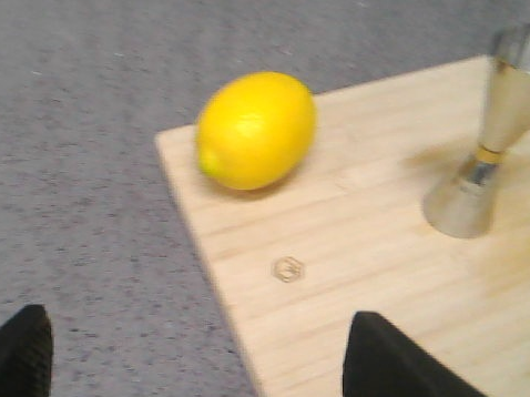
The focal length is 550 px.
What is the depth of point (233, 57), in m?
0.473
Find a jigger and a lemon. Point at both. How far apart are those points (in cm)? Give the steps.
Jigger: at (495, 134), depth ≈ 27.5 cm
Lemon: at (256, 130), depth ≈ 30.0 cm
Offset across the image ≈ 11.6 cm
Depth offset = 30.0 - 27.5 = 2.5 cm
Distance = sqrt(offset across the image^2 + depth offset^2) = sqrt(11.6^2 + 2.5^2) = 11.9 cm
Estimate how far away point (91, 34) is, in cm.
49.7
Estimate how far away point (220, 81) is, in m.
0.448
